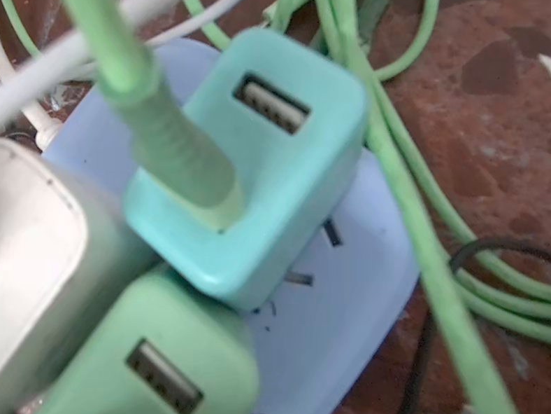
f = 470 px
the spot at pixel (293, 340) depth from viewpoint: 120 mm.
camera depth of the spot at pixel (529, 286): 150 mm.
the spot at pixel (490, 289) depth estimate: 151 mm.
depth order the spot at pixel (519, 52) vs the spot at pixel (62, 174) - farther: The spot at pixel (519, 52).
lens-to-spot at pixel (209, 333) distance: 75 mm.
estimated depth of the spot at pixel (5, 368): 64 mm.
